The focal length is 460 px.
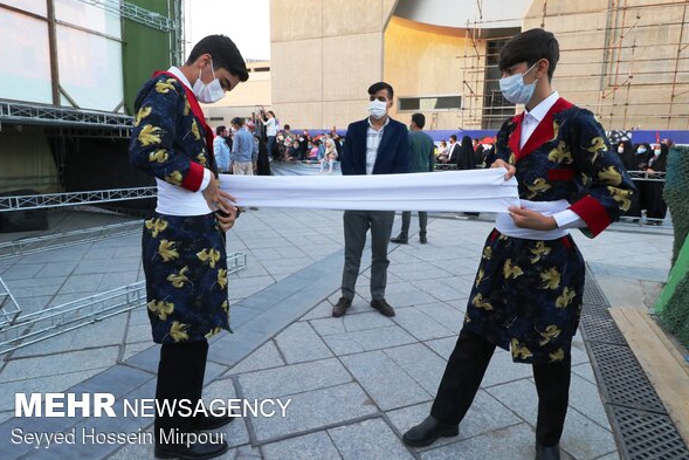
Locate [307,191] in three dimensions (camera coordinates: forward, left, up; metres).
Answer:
(2.30, 0.19, 0.19)

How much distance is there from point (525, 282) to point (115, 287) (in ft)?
12.9

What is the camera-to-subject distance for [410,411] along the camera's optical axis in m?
2.46

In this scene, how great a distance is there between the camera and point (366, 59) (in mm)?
23515

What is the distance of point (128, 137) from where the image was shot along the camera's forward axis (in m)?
7.97

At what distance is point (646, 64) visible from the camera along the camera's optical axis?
16.2 meters

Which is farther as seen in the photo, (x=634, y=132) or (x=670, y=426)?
(x=634, y=132)

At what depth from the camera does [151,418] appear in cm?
239

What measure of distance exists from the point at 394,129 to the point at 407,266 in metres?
2.14

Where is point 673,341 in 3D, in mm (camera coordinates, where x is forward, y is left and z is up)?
(3437, -2486, -840)

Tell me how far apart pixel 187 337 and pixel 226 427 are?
2.23ft

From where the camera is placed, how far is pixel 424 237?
683 cm

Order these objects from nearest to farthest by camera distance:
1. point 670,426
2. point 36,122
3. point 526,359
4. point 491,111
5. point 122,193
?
point 526,359 → point 670,426 → point 36,122 → point 122,193 → point 491,111

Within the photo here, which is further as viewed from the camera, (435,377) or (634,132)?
(634,132)

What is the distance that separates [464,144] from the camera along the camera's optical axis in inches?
392

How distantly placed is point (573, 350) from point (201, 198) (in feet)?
9.31

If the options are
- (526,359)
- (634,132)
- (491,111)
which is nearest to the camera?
(526,359)

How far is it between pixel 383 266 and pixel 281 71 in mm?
24074

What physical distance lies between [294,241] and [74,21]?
446 centimetres

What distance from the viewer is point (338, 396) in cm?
260

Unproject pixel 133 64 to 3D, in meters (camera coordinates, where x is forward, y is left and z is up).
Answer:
(7.63, 3.50, 2.74)

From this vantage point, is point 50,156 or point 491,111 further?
point 491,111

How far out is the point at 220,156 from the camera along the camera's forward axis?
908 cm
